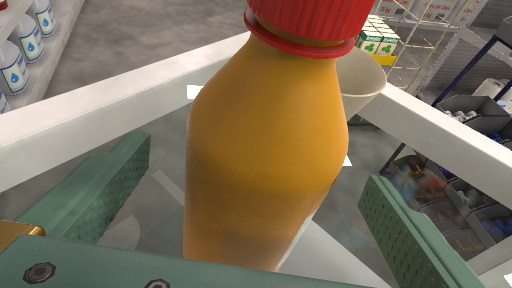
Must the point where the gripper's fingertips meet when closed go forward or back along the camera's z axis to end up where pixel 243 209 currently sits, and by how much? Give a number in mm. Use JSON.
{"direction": "back", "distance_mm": 48}

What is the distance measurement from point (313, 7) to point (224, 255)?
107mm

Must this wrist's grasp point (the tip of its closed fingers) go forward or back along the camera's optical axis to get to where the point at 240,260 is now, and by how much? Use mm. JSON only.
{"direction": "back", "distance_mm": 19}

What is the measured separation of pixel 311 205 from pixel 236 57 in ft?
0.20

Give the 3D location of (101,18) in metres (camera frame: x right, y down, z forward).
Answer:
(-1.119, -0.909, 2.150)

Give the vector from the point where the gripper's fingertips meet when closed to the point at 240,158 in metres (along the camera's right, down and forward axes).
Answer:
(-0.007, -0.009, -0.060)

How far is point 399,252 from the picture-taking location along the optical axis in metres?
0.12

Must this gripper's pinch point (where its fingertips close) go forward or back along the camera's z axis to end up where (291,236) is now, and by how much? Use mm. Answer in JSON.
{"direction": "back", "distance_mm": 25}

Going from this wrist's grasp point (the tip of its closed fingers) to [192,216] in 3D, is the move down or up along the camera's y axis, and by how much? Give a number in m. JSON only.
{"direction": "down", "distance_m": 0.018}

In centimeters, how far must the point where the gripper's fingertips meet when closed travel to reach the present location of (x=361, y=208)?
5.6

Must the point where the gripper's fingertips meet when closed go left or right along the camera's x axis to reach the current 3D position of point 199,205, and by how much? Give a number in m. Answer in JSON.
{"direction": "left", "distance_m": 0.025}

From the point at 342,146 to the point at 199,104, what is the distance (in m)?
0.05

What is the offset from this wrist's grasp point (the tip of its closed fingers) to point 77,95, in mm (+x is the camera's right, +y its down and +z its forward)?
(-163, -58, 116)

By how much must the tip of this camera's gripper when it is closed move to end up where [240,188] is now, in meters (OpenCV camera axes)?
(-0.007, 0.001, -0.055)

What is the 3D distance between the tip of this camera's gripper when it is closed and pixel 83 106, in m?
0.19

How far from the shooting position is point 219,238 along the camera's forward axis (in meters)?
0.12

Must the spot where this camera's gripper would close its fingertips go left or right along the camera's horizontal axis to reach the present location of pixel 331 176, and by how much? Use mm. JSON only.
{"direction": "right", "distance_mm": 24}

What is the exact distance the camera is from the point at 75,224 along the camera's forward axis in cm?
8.4

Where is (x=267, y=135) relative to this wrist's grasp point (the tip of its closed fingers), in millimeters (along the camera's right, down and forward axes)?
(2, -16, -63)

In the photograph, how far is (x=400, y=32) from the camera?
2849mm
